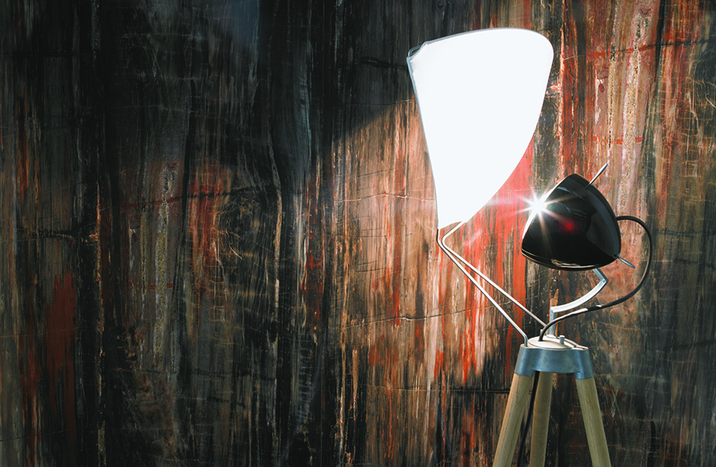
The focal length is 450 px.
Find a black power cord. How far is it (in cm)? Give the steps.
Position in the image: (619, 300)
Opposite edges: (542, 338), (650, 233)
Size in pixels = √((650 - 542)² + (338 - 233)²) = 151 px
Actual size ≈ 27.1 cm
Depth = focal length · actual size / size in pixels = 450 · 27.1 / 151 = 80.8 cm
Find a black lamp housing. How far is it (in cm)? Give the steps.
Position in the image: (573, 228)
Opposite edges: (522, 249), (613, 211)
Size in pixels = √((613 - 522)² + (249 - 211)²) = 99 px
Actual size ≈ 17.0 cm
Depth = focal length · actual size / size in pixels = 450 · 17.0 / 99 = 77.3 cm
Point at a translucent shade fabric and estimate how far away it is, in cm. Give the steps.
Position in the image: (478, 110)
Opposite edges: (451, 222), (498, 28)
Size in pixels = √((498 - 451)² + (222 - 28)²) = 200 px
Actual size ≈ 36.9 cm
Depth = focal length · actual size / size in pixels = 450 · 36.9 / 200 = 83.0 cm
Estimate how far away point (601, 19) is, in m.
1.065
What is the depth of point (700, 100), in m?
1.057
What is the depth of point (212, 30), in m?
1.110
